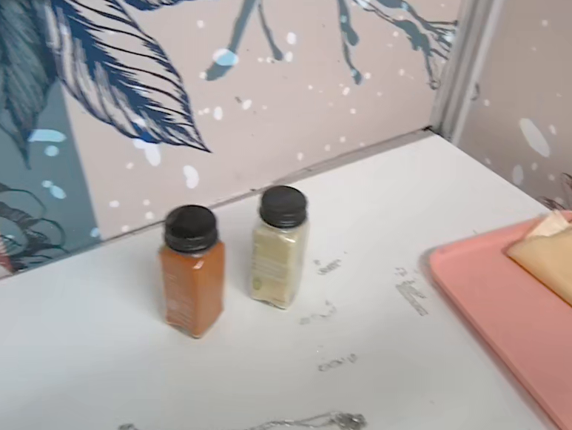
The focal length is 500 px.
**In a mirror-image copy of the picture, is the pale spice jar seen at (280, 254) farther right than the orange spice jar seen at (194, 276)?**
no

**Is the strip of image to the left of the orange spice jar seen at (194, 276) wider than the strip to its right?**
no

